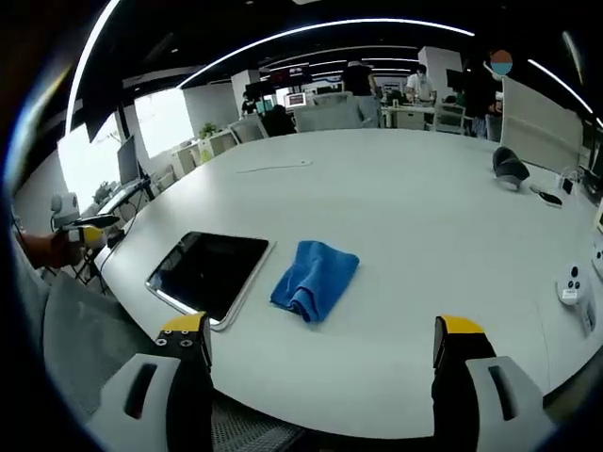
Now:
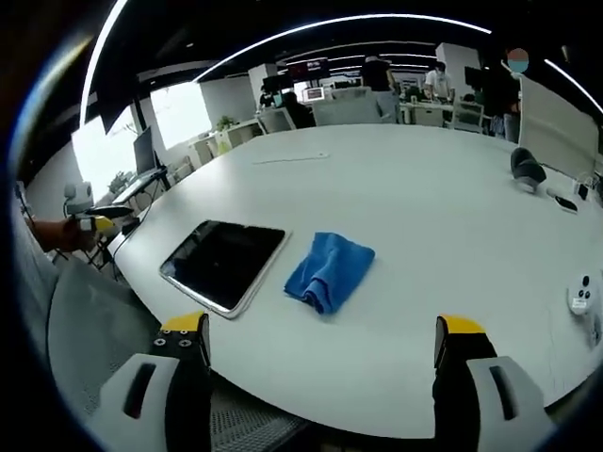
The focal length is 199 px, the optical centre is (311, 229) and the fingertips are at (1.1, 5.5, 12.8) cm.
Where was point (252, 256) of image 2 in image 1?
[237, 267]
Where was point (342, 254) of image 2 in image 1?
[326, 263]
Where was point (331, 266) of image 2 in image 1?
[315, 275]
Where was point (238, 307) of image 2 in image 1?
[227, 318]
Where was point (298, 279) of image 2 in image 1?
[283, 289]
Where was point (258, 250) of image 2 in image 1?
[243, 261]
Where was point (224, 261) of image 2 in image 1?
[210, 272]
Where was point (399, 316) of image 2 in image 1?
[387, 321]
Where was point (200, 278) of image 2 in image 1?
[186, 290]
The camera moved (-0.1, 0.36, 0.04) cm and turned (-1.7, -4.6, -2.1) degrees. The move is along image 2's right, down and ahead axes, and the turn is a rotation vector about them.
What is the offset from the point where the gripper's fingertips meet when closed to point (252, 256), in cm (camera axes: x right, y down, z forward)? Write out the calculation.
Same point in image 1: (237, 267)
Lens distortion: small
Without the rotation = (237, 267) rotated by (1.7, 4.6, 2.1) degrees = (254, 258)
Disparity in x = 254 - 252 = 2 px, too small to triangulate
Depth by eye ~ 27.7 cm
Right of the camera ~ -8.5 cm
Down from the camera ~ 4.0 cm
From the fingertips = (right, down, depth) - fingertips = (-8.5, 4.0, 27.7) - (1.1, 5.5, 12.8) = (-9.6, -1.5, 14.9) cm
Would closing now pinch that exact spot? no
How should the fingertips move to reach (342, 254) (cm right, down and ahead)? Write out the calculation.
Same point in image 1: (326, 263)
Lens distortion: small
Without the rotation = (326, 263) rotated by (1.7, 4.6, 2.1) degrees = (341, 258)
Disparity in y = 258 - 254 = 4 px, too small to triangulate
Depth by eye ~ 23.1 cm
Right of the camera = (x - centre x) * depth / focal length = (342 - 311) * 23.1 / 199 = 3.6 cm
Down from the camera = (y - centre y) * depth / focal length = (254 - 229) * 23.1 / 199 = 2.9 cm
From the fingertips = (right, down, depth) - fingertips = (3.6, 2.9, 23.1) - (1.1, 5.5, 12.8) = (2.5, -2.6, 10.3) cm
Would closing now pinch that exact spot? no
